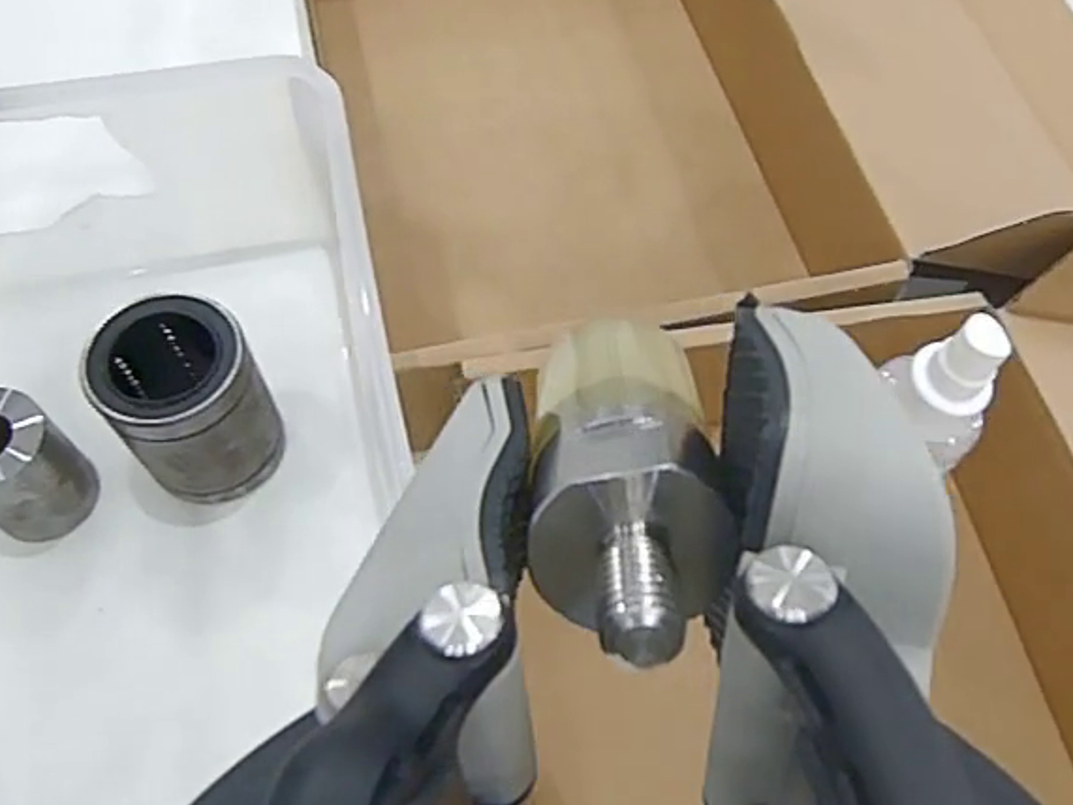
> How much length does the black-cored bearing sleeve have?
8.0 cm.
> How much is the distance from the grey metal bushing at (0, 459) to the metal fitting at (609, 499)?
27.9 cm.
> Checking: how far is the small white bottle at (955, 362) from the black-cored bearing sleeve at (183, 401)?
24.3 cm.
